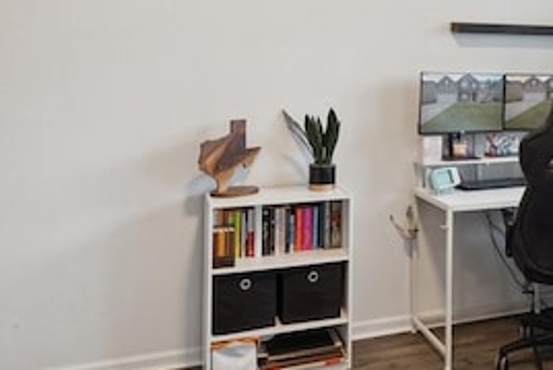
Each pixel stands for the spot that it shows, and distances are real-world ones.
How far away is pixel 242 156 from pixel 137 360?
1043mm

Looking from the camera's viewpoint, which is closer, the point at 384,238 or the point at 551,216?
the point at 551,216

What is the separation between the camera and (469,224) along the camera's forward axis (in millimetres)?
3396

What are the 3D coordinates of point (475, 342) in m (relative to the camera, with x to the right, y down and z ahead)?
(1.02, 0.80, 3.18)

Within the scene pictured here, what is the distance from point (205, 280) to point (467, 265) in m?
1.40

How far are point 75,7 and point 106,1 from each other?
4.9 inches

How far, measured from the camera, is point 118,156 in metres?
3.02

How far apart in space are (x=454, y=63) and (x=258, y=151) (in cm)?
115

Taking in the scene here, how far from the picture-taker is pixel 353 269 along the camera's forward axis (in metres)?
3.31

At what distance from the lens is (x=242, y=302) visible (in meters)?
2.91

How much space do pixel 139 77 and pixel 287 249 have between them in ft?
3.32

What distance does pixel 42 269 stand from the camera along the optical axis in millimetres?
3035

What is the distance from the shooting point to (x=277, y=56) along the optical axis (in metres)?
3.10

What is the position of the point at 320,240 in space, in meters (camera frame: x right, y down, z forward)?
(0.22, 0.26, 3.05)

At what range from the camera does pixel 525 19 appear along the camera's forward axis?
333 cm

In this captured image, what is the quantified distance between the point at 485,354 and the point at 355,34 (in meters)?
1.70

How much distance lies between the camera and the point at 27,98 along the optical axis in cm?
293

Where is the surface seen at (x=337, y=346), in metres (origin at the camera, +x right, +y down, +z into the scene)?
(0.30, 0.75, 3.04)

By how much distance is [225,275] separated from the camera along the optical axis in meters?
2.88

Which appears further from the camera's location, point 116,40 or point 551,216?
point 116,40
